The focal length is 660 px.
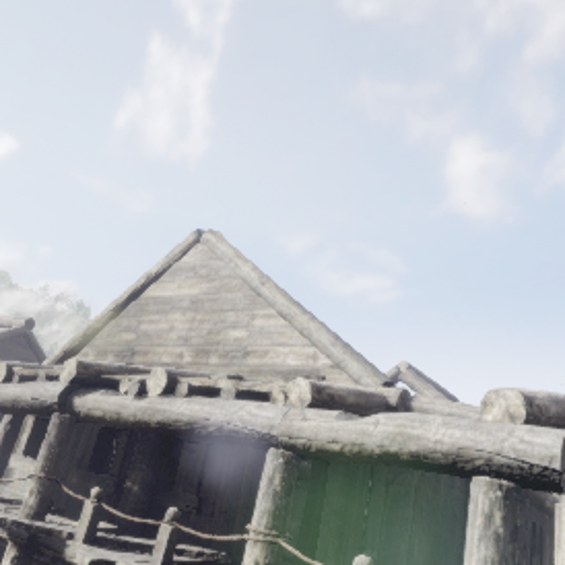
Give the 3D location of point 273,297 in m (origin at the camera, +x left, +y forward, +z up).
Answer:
(0.22, 11.75, -0.35)

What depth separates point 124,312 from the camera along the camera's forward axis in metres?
14.1

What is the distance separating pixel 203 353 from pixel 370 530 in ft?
15.7

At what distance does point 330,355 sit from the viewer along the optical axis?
34.9ft

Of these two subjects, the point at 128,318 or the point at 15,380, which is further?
the point at 128,318

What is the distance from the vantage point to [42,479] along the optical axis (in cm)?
942

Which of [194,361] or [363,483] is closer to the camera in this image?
[363,483]

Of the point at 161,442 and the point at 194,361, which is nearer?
the point at 161,442

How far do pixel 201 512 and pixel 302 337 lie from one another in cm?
336

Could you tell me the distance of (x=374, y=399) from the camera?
9462 millimetres

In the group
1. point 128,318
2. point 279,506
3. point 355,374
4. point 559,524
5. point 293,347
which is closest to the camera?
point 279,506

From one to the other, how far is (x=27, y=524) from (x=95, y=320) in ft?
20.7

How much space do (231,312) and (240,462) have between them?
9.54 ft

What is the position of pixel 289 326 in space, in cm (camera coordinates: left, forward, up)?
(-6, 1136, -82)

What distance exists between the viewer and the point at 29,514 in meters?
9.19

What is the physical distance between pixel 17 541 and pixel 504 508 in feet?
22.0

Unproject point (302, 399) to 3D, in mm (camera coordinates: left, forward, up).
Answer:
(-207, 8089, -1462)

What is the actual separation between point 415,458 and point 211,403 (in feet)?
9.47

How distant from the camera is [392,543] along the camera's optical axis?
28.5 feet

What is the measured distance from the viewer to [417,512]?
9500 millimetres

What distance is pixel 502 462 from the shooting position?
6.39m

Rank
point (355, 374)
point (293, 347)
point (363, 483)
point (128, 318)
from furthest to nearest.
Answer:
1. point (128, 318)
2. point (293, 347)
3. point (355, 374)
4. point (363, 483)

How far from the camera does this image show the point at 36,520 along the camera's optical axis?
9.20 meters
